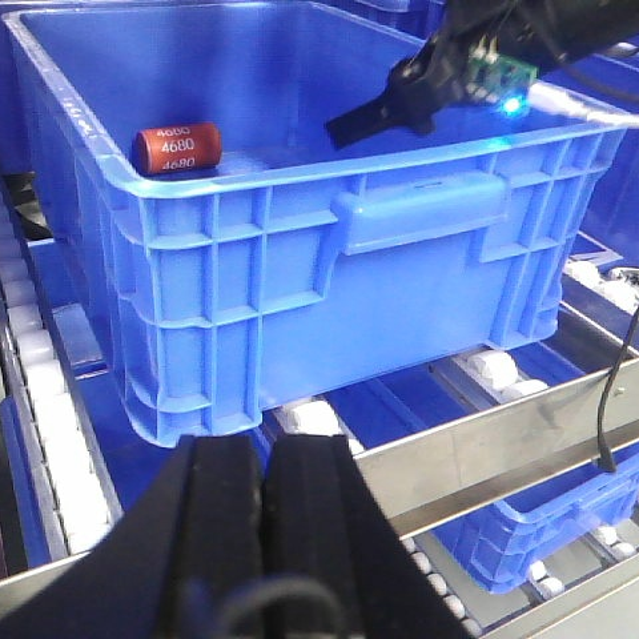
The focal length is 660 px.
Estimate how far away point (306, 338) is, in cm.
38.4
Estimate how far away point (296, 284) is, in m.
0.356
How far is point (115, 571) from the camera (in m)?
0.074
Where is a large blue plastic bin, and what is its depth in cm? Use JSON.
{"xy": [426, 220], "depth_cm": 35.5}
